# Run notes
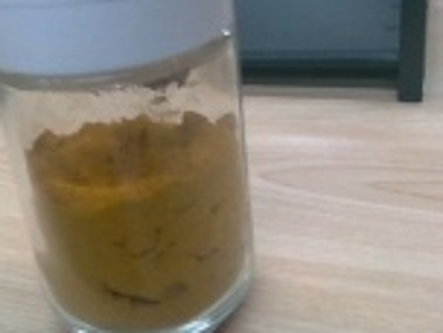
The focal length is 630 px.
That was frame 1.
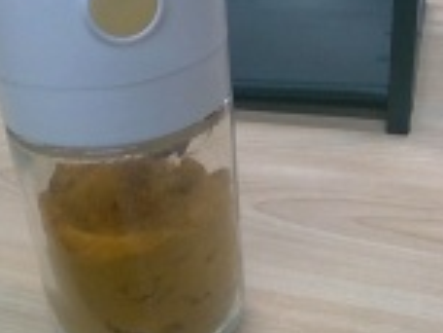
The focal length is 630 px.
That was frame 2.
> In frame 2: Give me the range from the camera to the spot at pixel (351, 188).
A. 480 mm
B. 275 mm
B
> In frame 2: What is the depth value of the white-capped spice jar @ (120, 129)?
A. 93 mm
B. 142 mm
B
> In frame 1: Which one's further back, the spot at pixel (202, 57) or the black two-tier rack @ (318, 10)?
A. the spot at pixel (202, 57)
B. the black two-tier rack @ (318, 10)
B
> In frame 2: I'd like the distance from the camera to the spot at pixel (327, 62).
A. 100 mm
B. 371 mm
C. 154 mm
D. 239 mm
B
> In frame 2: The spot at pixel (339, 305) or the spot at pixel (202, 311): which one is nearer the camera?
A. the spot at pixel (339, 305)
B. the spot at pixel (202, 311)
B
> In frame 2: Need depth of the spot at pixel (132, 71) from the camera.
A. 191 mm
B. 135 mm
B
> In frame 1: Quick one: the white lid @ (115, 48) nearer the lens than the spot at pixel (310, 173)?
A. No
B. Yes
B
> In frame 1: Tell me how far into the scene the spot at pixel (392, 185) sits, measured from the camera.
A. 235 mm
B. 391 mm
A
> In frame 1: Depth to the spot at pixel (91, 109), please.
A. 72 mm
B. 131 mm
B
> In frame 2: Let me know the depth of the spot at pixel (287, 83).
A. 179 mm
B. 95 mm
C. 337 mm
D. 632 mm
C
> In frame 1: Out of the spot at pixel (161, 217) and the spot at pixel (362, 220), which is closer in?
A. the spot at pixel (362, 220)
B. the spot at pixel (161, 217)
B
